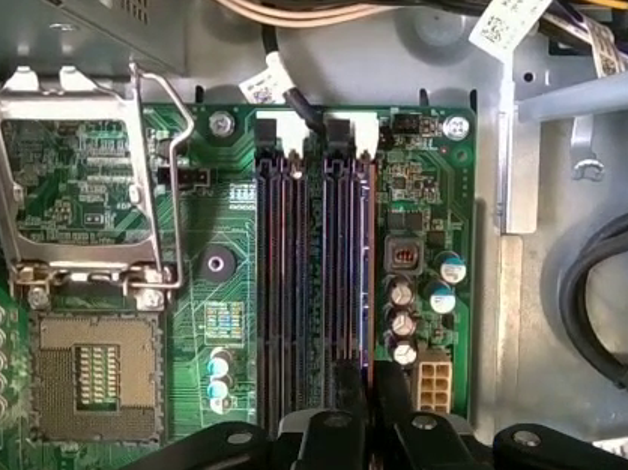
The surface at (439, 404) has a depth from the camera of 18.2 cm.
As far as I can tell, the surface at (266, 197) is 18.0 cm from the camera.
The surface at (615, 141) appears at a camera distance of 19.4 cm.
Seen from the camera, of the surface at (582, 9) and the surface at (600, 81) the further one is the surface at (582, 9).
